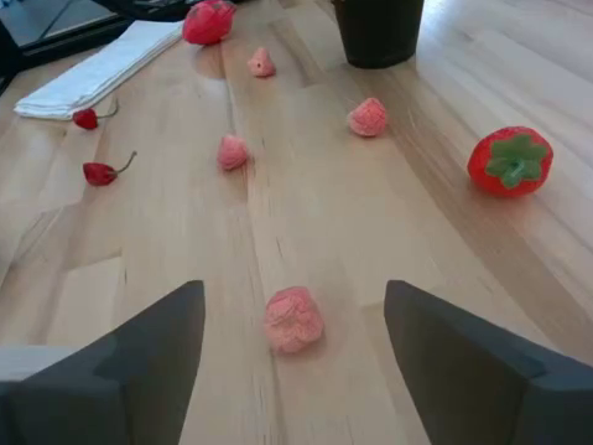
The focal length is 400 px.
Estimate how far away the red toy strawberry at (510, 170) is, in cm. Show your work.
Real span ≈ 3.7 cm
Endpoints: (510, 127), (510, 196)
Span in pixels = 196 - 127 = 69 px
Depth = focal length · real span / span in pixels = 400 · 3.7 / 69 = 21.4 cm
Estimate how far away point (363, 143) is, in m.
0.298
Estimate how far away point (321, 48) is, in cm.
43.1
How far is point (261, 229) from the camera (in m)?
0.260
